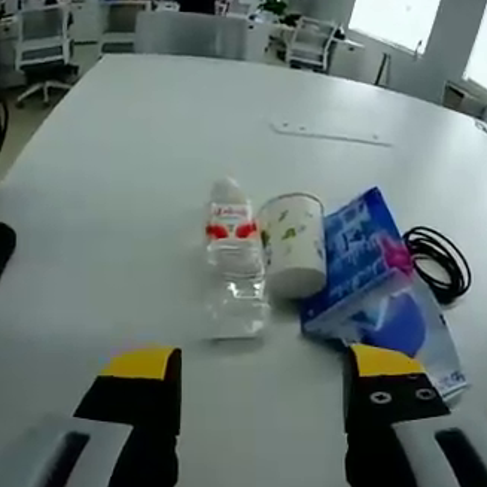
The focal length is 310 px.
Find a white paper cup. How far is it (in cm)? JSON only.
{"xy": [291, 218], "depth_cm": 27.6}
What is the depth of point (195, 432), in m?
0.172
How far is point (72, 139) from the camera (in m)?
0.428
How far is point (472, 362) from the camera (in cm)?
24.9
